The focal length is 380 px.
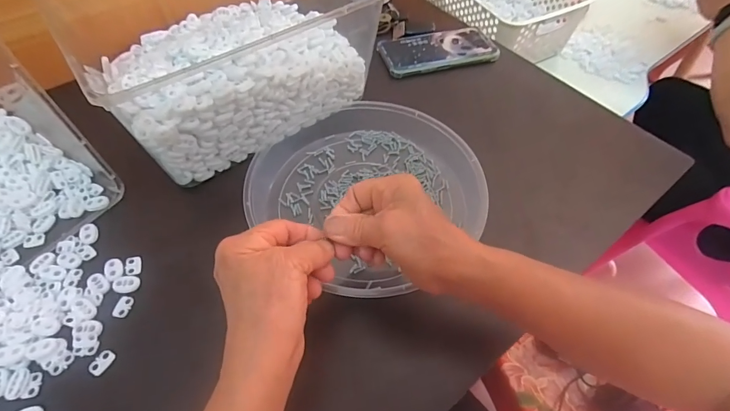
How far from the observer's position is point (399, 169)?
1.416 ft

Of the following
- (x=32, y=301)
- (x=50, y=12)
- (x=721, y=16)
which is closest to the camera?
(x=32, y=301)

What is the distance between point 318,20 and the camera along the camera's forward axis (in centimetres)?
35.2

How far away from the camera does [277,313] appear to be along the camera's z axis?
0.723 feet

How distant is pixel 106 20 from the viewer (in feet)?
1.652

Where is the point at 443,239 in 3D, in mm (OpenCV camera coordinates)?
(53, 23, 255)

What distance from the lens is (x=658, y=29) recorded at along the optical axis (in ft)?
2.686

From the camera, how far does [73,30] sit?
480 millimetres

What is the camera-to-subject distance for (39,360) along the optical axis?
30.4 cm

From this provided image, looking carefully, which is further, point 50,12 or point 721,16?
point 721,16

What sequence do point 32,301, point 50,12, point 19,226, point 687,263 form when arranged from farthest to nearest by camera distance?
1. point 687,263
2. point 50,12
3. point 19,226
4. point 32,301

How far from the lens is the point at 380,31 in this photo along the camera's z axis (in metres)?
0.598

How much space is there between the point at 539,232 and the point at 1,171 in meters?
0.546

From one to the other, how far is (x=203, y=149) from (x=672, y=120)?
100.2cm

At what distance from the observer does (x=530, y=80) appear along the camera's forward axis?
1.753ft

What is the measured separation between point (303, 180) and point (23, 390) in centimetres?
28.9

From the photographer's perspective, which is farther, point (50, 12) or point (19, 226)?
point (50, 12)

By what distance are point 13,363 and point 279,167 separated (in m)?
0.276

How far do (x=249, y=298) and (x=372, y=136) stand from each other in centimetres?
28.4

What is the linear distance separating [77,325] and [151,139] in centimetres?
16.9

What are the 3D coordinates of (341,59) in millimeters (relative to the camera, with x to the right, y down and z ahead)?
(-27, -171, 445)

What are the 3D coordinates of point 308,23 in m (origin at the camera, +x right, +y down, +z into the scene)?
(-0.052, -0.166, 0.347)

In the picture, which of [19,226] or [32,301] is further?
[19,226]
